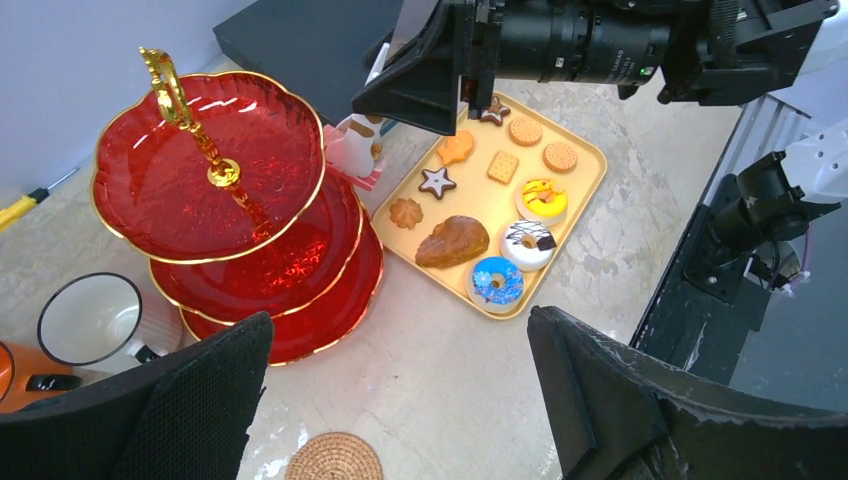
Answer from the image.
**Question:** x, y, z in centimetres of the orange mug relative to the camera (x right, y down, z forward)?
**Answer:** (-35.9, 12.3, 38.8)

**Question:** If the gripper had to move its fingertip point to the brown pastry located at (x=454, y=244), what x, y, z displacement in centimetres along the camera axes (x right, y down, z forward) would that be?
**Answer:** (3.7, -2.5, 38.4)

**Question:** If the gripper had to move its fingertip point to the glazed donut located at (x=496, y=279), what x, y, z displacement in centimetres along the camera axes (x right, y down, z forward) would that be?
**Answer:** (8.6, 1.7, 36.5)

